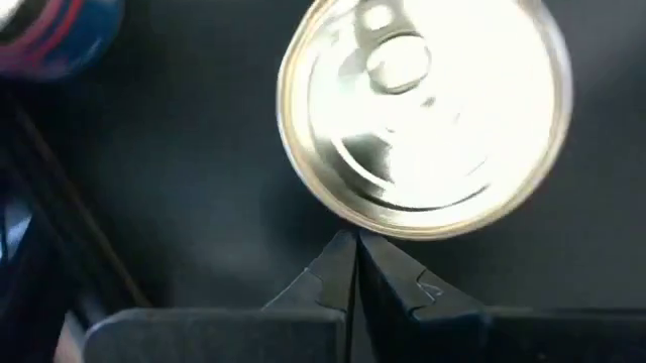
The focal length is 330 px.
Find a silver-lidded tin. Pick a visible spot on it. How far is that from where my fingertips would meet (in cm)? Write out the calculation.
Where the fingertips would meet: pixel (356, 241), depth ~ 11.0 cm
Silver-lidded tin: pixel (425, 82), depth ~ 10.5 cm
Forward = object depth - fingertip depth = 10.5 - 11.0 = -0.5 cm
Right of the fingertips ~ 2.2 cm
Down from the fingertips ~ -5.2 cm
Straight-line distance = sqrt(forward**2 + right**2 + down**2) = sqrt((-0.5)**2 + 2.2**2 + (-5.2)**2) = 5.7 cm
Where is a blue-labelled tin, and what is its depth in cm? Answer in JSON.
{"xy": [57, 31], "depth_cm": 12.3}
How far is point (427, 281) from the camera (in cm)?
6.8
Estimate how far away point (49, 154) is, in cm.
14.8
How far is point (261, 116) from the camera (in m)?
0.14
